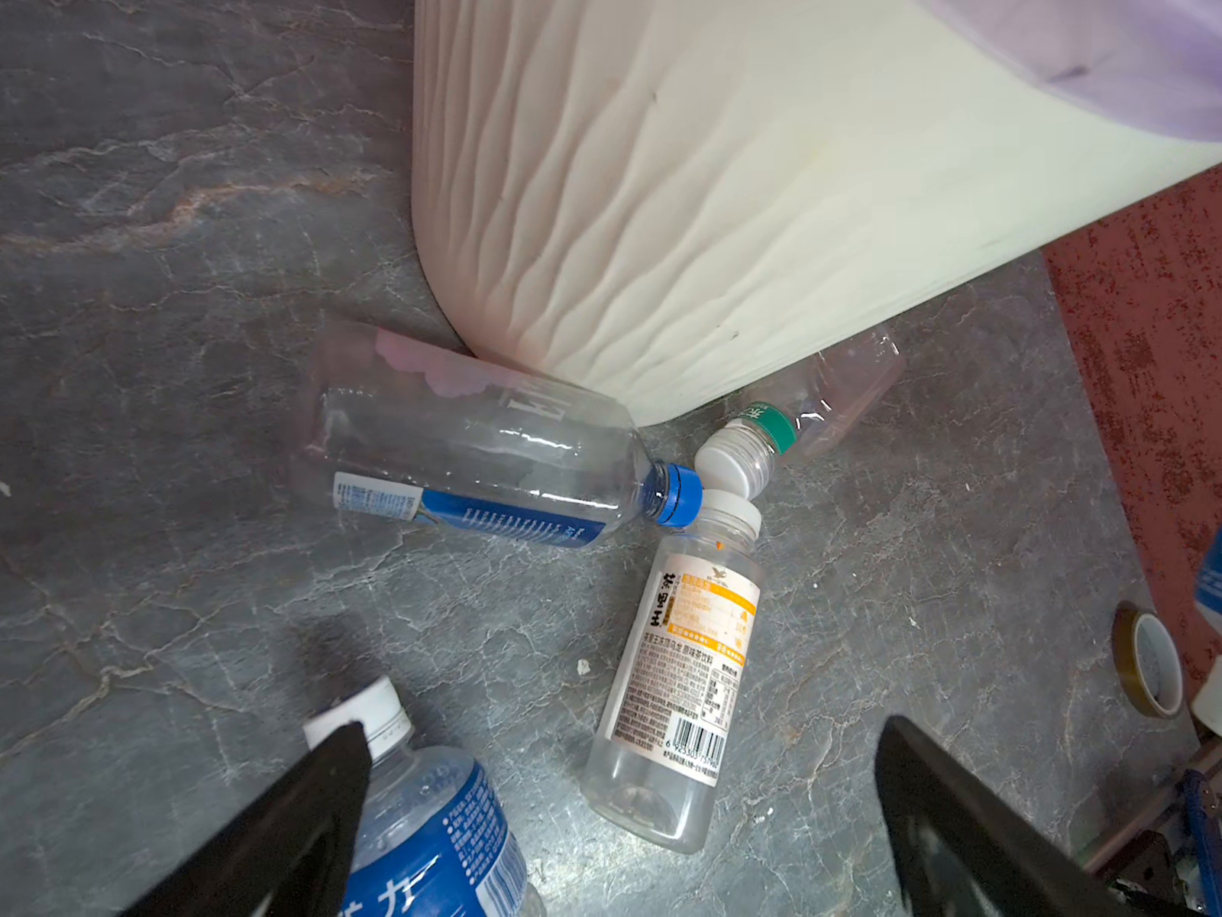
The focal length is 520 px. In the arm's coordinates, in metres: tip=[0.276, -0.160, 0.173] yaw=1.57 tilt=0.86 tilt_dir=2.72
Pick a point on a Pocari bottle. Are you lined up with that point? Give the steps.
Pocari bottle: at (437, 851)
Spot straight below the gripper: (460, 679)
Gap right in the picture ≈ -0.014 m
Gap up in the picture ≈ -0.042 m
Picture right, in the arm's axes = (cos(yaw), sin(yaw)) = (cos(1.57), sin(1.57)) = (0.001, 1.000)
Picture up, in the arm's axes = (-sin(yaw), cos(yaw)) = (-1.000, 0.001)
Move = gap right × picture right + gap up × picture up = -0.014 × (0.001, 1.000) + (-0.042) × (-1.000, 0.001) = (0.042, -0.014) m
New position = tip + move = (0.276, -0.160) + (0.042, -0.014) = (0.318, -0.174) m
Distance to move = √(0.042² + (-0.014)²) = 0.044 m
Lined up (within 0.02 m)? 0.044 ≥ 0.02, so no
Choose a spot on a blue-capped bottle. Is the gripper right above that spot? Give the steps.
Blue-capped bottle: at (426, 434)
Spot straight below the gripper: (460, 679)
Gap right in the picture ≈ -0.030 m
Gap up in the picture ≈ 0.086 m
Picture right, in the arm's axes = (cos(yaw), sin(yaw)) = (cos(1.57), sin(1.57)) = (0.001, 1.000)
Picture up, in the arm's axes = (-sin(yaw), cos(yaw)) = (-1.000, 0.001)
Move = gap right × picture right + gap up × picture up = -0.030 × (0.001, 1.000) + 0.086 × (-1.000, 0.001) = (-0.086, -0.030) m
New position = tip + move = (0.276, -0.160) + (-0.086, -0.030) = (0.190, -0.190) m
Distance to move = √((-0.086)² + (-0.030)²) = 0.091 m
Lined up (within 0.02 m)? 0.091 ≥ 0.02, so no
